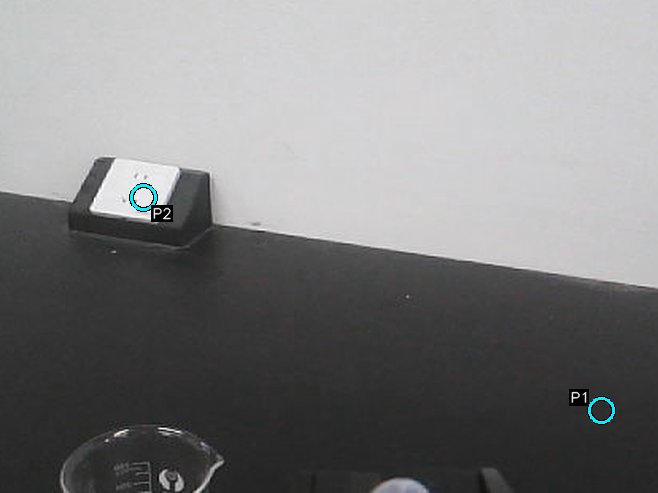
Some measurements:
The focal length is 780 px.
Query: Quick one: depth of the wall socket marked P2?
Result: 939 mm
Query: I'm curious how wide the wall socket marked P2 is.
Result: 86 mm
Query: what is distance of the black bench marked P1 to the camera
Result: 679 mm
